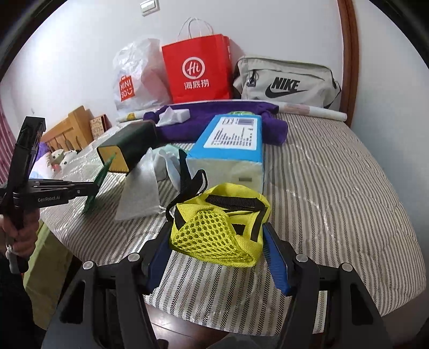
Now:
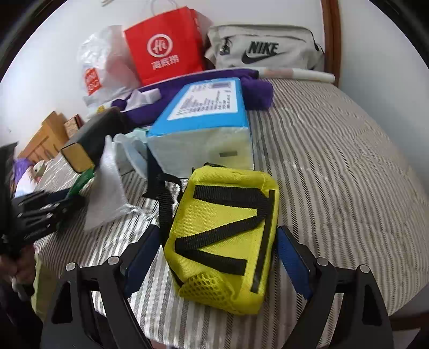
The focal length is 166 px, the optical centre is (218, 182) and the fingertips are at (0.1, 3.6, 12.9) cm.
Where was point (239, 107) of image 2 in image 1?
[258, 145]
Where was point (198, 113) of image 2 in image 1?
[227, 146]
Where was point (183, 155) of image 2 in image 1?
[212, 175]
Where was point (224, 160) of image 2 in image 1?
[241, 183]
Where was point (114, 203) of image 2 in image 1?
[147, 203]
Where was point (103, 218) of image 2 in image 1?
[135, 212]
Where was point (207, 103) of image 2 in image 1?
[234, 138]
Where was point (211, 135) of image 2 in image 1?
[235, 165]
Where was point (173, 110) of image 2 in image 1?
[208, 139]
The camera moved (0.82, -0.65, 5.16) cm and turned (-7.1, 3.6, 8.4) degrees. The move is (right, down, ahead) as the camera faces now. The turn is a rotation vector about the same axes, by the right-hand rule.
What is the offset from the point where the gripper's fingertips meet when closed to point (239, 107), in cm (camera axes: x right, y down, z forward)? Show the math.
Same point in image 1: (258, 145)
Lens distortion: too large to triangulate
Estimated depth ≈ 13.5 cm
Right of the camera ≈ 1.9 cm
Down from the camera ≈ -6.6 cm
From the fingertips = (right, down, depth) − fingertips = (1.9, -6.6, 13.5) − (0.1, 3.6, 12.9) = (1.8, -10.2, 0.6) cm
Would the fingertips close on that exact spot? no
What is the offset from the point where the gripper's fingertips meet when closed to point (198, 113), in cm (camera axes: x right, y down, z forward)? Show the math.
Same point in image 1: (227, 146)
Lens distortion: too large to triangulate
Estimated depth ≈ 13.6 cm
Right of the camera ≈ -1.8 cm
Down from the camera ≈ -6.1 cm
From the fingertips = (right, down, depth) − fingertips = (-1.8, -6.1, 13.6) − (0.1, 3.6, 12.9) = (-1.9, -9.7, 0.7) cm
Would the fingertips close on that exact spot? no
